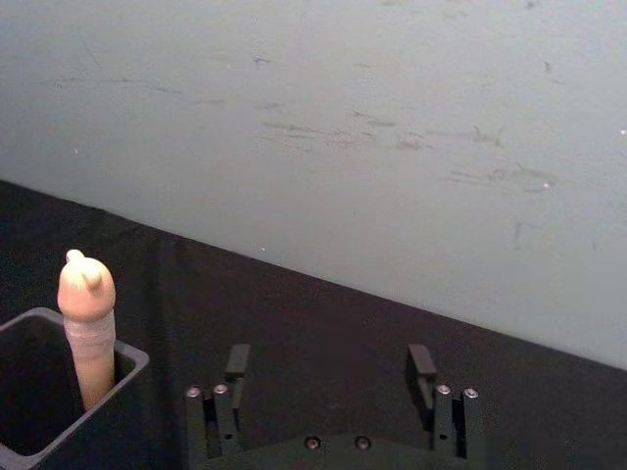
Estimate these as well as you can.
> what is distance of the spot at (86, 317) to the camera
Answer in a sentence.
Along the camera's viewing axis, the spot at (86, 317) is 12.8 cm out.
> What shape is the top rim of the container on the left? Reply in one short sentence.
The rim looks rectangular with rounded corners.
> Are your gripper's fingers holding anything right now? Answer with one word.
No
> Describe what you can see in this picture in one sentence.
A beige, rounded-ended object stands in a dark bin at the left, on a black surface in front of a scuffed grey wall, with the black fingers of my gripper at the bottom.
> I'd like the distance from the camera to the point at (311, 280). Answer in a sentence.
The point at (311, 280) is at a depth of 42.0 cm.
